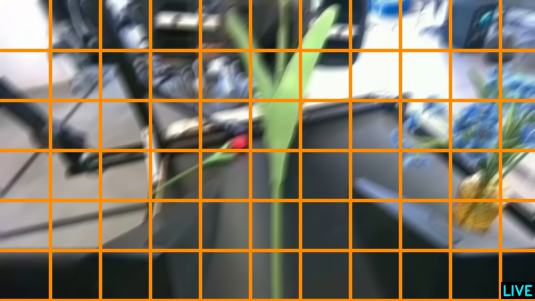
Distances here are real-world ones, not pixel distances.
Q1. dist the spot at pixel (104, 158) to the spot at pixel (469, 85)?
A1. Roughly 328.7 centimetres in a straight line.

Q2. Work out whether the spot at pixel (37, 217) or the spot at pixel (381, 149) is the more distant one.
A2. My answer is the spot at pixel (37, 217).

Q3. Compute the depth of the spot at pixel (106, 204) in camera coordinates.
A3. Its depth is about 195.7 centimetres.

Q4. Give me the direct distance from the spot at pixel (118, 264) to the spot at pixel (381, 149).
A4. My estimate is 76.8 centimetres.

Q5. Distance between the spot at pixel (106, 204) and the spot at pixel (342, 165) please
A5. Roughly 188.1 centimetres.

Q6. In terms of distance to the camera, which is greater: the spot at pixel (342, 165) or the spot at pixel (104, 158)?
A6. The spot at pixel (104, 158) is further.

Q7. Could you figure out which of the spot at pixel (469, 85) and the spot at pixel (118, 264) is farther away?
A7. That would be the spot at pixel (469, 85).

